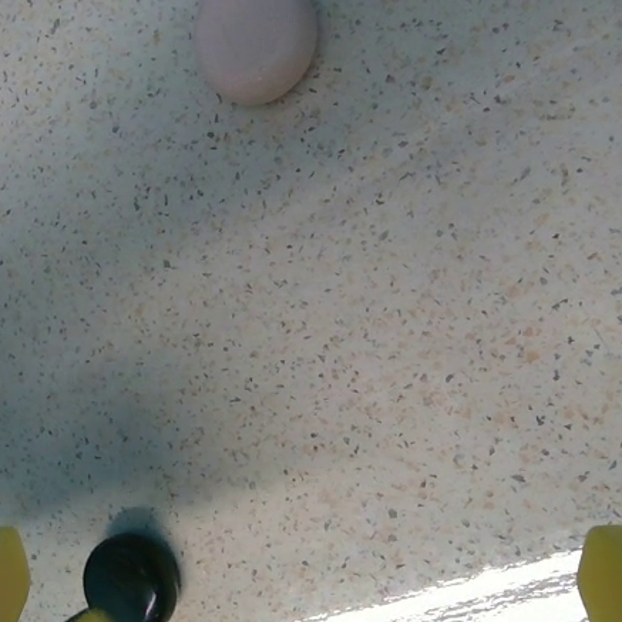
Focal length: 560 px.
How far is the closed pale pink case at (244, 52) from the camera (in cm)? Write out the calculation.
True size ≈ 4.5 cm
Opposite edges: (198, 52), (315, 52)
Size in the image = 315 − 198 = 117 px
Distance from the camera = focal length × true size / size in the image = 560 × 4.5 / 117 = 21.5 cm
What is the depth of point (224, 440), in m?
0.249
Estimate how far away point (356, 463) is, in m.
0.226
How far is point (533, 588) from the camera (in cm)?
20.4
